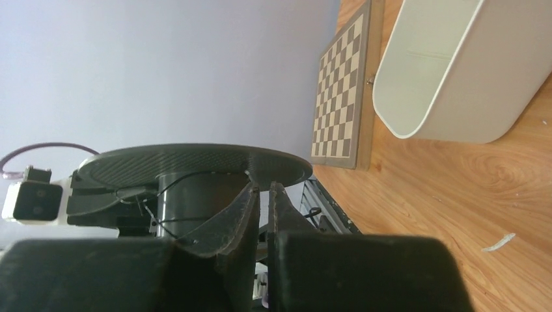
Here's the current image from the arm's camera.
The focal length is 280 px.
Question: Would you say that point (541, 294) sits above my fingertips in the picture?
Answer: No.

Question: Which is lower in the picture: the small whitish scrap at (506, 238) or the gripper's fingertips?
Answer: The small whitish scrap at (506, 238).

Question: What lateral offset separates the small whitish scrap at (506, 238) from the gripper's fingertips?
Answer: Right: 7.4 in.

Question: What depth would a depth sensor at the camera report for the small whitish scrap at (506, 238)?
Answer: 8.5 in.

